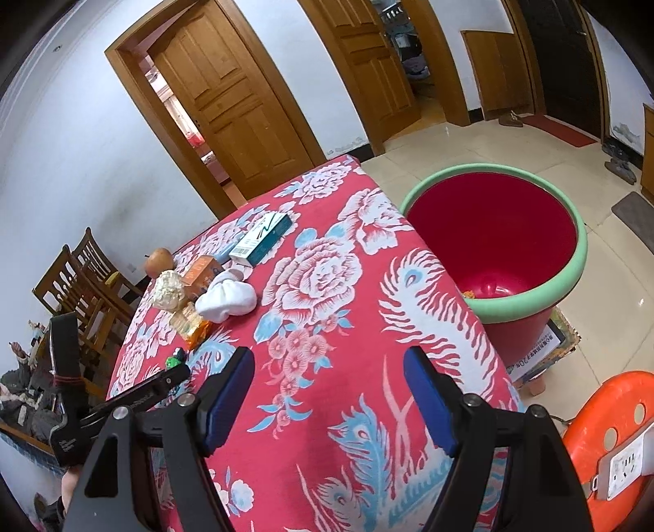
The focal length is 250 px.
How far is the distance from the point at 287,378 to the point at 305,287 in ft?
0.313

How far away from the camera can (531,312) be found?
153mm

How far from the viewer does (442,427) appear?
0.069m

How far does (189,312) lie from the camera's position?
0.911 ft

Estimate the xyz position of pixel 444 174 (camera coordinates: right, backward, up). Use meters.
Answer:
(0.169, -0.309, 0.158)

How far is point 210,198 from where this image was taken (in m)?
1.733

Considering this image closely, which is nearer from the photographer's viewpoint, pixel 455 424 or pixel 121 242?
pixel 455 424

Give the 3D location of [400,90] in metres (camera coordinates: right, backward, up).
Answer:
(0.686, -1.778, 1.840)

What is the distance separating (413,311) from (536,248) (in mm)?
281

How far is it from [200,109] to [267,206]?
78.16 inches

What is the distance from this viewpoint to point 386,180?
1447mm

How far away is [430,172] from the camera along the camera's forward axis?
131.2 cm

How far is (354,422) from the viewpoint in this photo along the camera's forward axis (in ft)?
0.472

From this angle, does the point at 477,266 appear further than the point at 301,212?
Yes

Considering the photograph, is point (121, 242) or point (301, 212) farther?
point (121, 242)

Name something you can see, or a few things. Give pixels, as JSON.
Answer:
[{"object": "orange stool", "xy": [605, 442]}]

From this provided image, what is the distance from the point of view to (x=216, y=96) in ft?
4.768

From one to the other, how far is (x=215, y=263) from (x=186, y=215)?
73.48 inches
